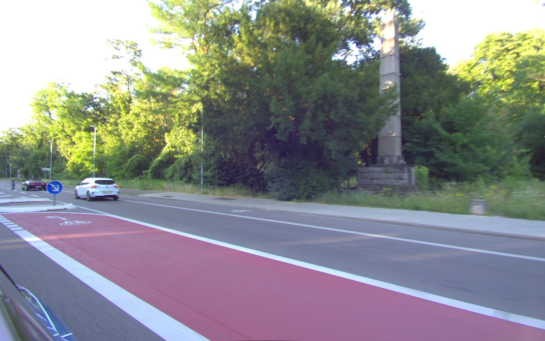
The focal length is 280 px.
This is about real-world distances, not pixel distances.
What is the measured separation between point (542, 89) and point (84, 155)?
59.2 metres

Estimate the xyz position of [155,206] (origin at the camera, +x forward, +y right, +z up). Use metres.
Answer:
(15.00, -5.97, -1.88)

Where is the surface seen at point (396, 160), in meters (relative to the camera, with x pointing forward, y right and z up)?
(17.83, 8.05, 0.58)

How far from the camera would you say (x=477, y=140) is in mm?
16932

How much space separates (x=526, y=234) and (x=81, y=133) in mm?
60798

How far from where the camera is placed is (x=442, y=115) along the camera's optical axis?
18015 millimetres

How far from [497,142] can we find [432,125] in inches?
147

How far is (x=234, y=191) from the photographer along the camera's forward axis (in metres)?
19.9

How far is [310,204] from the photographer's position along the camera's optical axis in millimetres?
14205

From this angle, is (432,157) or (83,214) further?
(432,157)

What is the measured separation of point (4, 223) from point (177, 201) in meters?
9.80

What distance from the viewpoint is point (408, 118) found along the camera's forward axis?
18925mm

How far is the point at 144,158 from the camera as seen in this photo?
3543 centimetres

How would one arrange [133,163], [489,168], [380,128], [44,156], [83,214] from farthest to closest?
1. [44,156]
2. [133,163]
3. [489,168]
4. [380,128]
5. [83,214]

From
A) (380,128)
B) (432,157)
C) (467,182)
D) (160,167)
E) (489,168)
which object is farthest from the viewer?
(160,167)

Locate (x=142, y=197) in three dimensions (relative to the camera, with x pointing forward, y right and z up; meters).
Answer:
(21.81, -9.71, -2.09)

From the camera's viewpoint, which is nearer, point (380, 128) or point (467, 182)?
point (380, 128)

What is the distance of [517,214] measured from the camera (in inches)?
395

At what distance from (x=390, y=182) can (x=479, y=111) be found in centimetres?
663

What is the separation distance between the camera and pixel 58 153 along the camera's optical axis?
60.9 meters

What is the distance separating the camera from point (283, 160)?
15855 millimetres

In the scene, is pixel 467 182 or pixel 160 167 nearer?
pixel 467 182

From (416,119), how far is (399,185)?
5701mm
